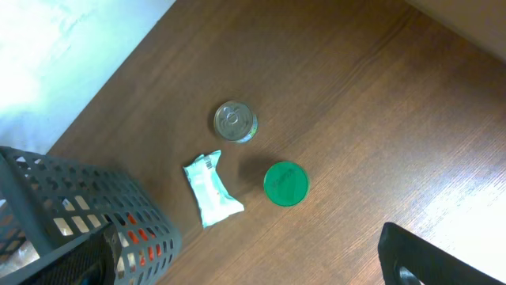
Which side of the green-lidded jar at pixel 287,177 is its far side from the gripper, left or right, as the camera sees it?
A. right
B. left
A
With image rows numbered from the top starting at zero, is the row number of the green-lidded jar at pixel 287,177 smaller than that of the can at pixel 236,122?
A. yes
B. no
B
